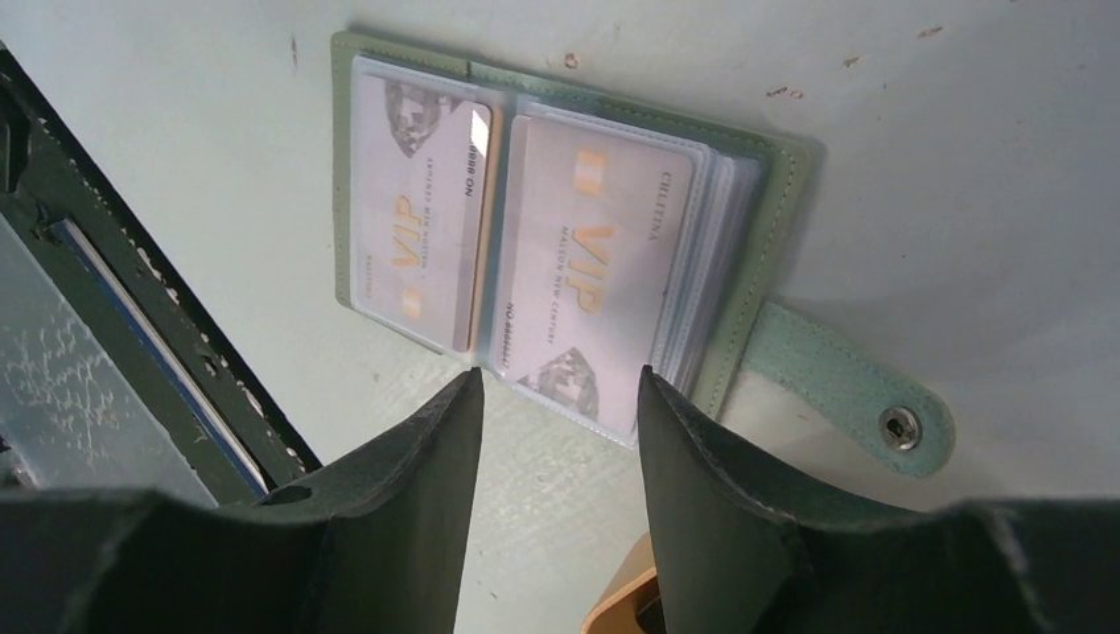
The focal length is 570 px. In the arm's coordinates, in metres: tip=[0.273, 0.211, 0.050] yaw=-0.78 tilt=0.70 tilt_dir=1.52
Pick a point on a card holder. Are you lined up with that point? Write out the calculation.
Card holder: pixel (600, 276)
Spot straight below the gripper: (599, 347)
Gap right in the image ≈ -0.001 m
Gap up in the image ≈ 0.022 m
Image right, in the arm's axes = (cos(yaw), sin(yaw)) = (cos(-0.78), sin(-0.78)) = (0.711, -0.703)
Image up, in the arm's axes = (-sin(yaw), cos(yaw)) = (0.703, 0.711)
Move = gap right × image right + gap up × image up = -0.001 × (0.711, -0.703) + 0.022 × (0.703, 0.711) = (0.015, 0.016) m
Goal = tip + move = (0.273, 0.211) + (0.015, 0.016) = (0.288, 0.227) m
Distance to move = √(0.015² + 0.016²) = 0.022 m
Lined up (within 0.02 m)? 0.022 ≥ 0.02, so no
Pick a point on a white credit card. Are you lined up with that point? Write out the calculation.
White credit card: pixel (596, 185)
Spot straight below the gripper: (599, 347)
Gap right in the image ≈ -0.002 m
Gap up in the image ≈ 0.047 m
Image right, in the arm's axes = (cos(yaw), sin(yaw)) = (cos(-0.78), sin(-0.78)) = (0.711, -0.703)
Image up, in the arm's axes = (-sin(yaw), cos(yaw)) = (0.703, 0.711)
Move = gap right × image right + gap up × image up = -0.002 × (0.711, -0.703) + 0.047 × (0.703, 0.711) = (0.032, 0.035) m
Goal = tip + move = (0.273, 0.211) + (0.032, 0.035) = (0.305, 0.246) m
Distance to move = √(0.032² + 0.035²) = 0.047 m
Lined up (within 0.02 m)? 0.047 ≥ 0.02, so no
